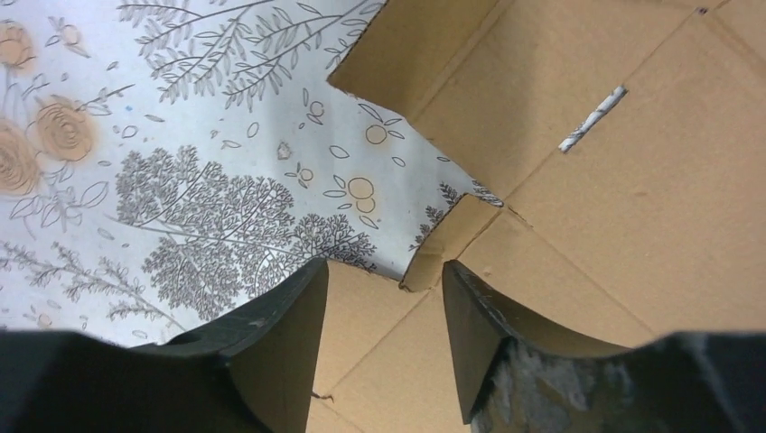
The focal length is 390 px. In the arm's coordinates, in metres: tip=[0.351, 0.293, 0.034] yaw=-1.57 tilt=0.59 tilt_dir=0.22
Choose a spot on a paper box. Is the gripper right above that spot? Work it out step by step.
Paper box: at (587, 198)
Spot straight below the gripper: (394, 243)
Offset right in the image: about 0.079 m
Offset up in the image: about 0.023 m
Image right, in the arm's axes = (cos(yaw), sin(yaw)) = (cos(-1.57), sin(-1.57)) = (0.001, -1.000)
Image up, in the arm's axes = (-sin(yaw), cos(yaw)) = (1.000, 0.001)
Move = offset right * image right + offset up * image up = 0.079 * (0.001, -1.000) + 0.023 * (1.000, 0.001) = (0.023, -0.079) m
Goal = tip + move = (0.351, 0.293) + (0.023, -0.079) = (0.374, 0.214) m
Distance to move = sqrt(0.023^2 + (-0.079)^2) = 0.082 m
Lined up (within 0.02 m)? 0.082 >= 0.02, so no
